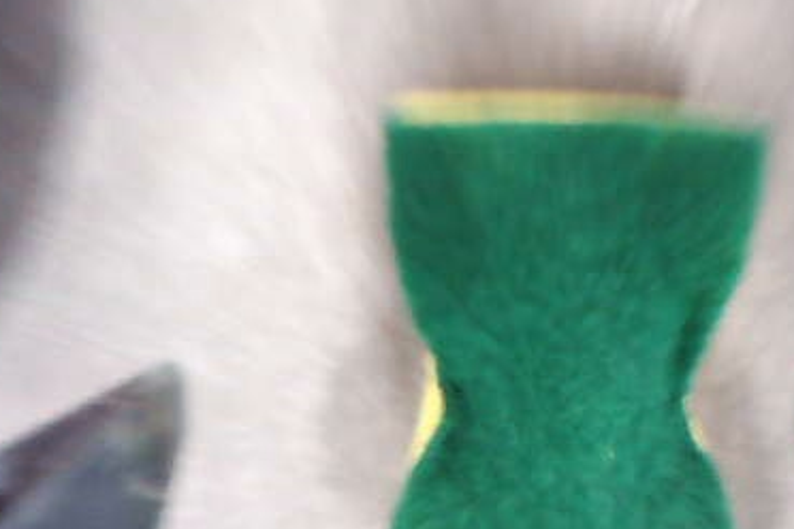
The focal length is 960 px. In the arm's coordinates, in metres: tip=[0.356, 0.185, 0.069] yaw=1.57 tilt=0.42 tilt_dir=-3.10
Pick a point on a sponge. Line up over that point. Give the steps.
Sponge: at (573, 227)
Spot straight below the gripper: (498, 362)
Gap right in the image: about 0.013 m
Gap up in the image: about 0.023 m
Image right, in the arm's axes = (cos(yaw), sin(yaw)) = (cos(1.57), sin(1.57)) = (0.001, 1.000)
Image up, in the arm's axes = (-sin(yaw), cos(yaw)) = (-1.000, 0.001)
Move = gap right * image right + gap up * image up = 0.013 * (0.001, 1.000) + 0.023 * (-1.000, 0.001) = (-0.023, 0.013) m
Goal = tip + move = (0.356, 0.185) + (-0.023, 0.013) = (0.333, 0.198) m
Length of the move = sqrt((-0.023)^2 + 0.013^2) = 0.026 m
Lined up already (within 0.02 m)? 0.026 >= 0.02, so no
